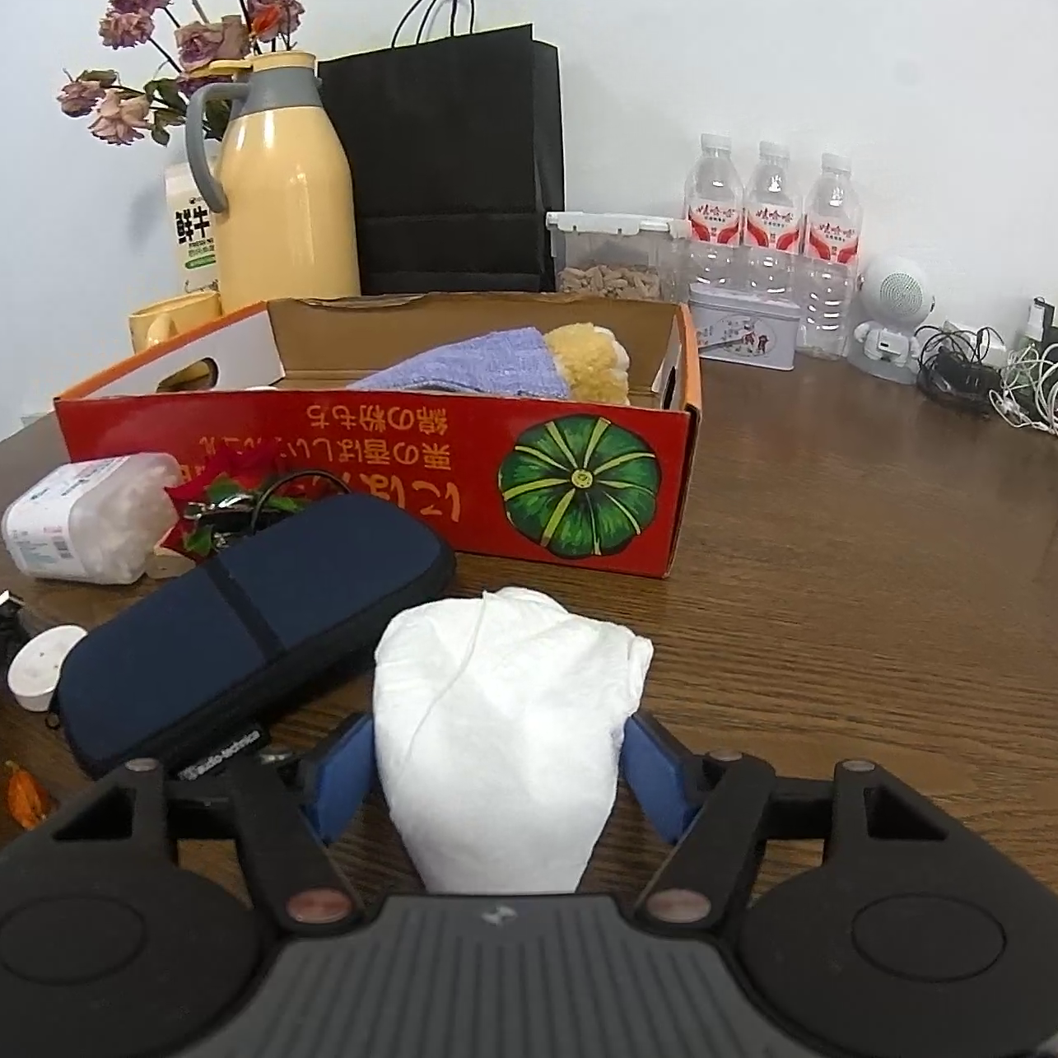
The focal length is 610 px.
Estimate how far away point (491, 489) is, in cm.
23.0
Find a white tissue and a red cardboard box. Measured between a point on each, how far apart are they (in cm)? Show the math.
White tissue: at (502, 699), depth ≈ 13.7 cm
Red cardboard box: at (530, 480), depth ≈ 22.3 cm
Offset across the image ≈ 6.5 cm
Depth offset = 22.3 - 13.7 = 8.6 cm
Straight-line distance = √(offset across the image² + depth offset²) = √(6.5² + 8.6²) = 10.8 cm
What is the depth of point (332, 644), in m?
0.176
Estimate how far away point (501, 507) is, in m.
0.234
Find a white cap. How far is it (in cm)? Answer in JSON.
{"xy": [36, 669], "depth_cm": 18.2}
